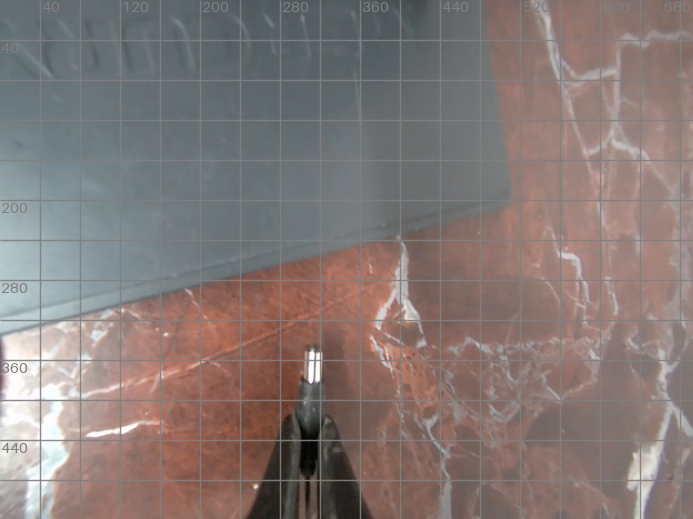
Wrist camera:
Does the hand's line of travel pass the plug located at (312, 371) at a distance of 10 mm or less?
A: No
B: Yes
A
